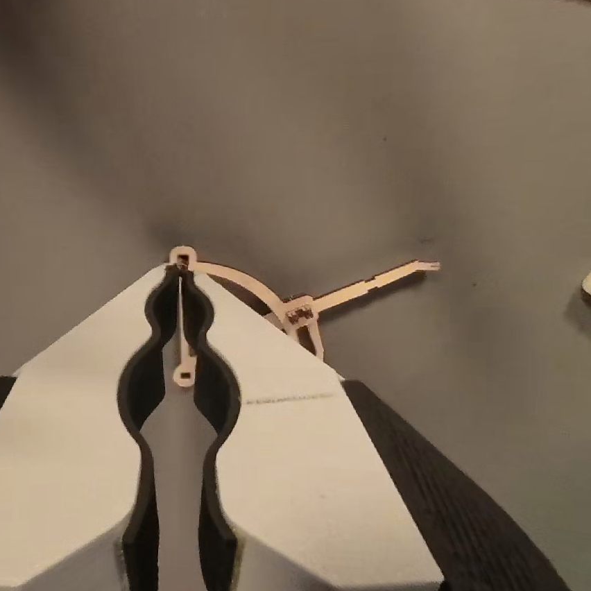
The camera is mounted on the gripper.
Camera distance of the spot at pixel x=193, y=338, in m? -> 0.127 metres
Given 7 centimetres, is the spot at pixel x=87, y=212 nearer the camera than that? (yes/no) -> No
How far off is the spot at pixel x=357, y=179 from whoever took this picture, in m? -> 0.168 metres
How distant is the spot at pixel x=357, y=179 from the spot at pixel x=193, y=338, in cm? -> 7.1 centimetres
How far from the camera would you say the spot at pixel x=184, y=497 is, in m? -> 0.188 metres
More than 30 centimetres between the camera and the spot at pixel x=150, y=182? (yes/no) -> No
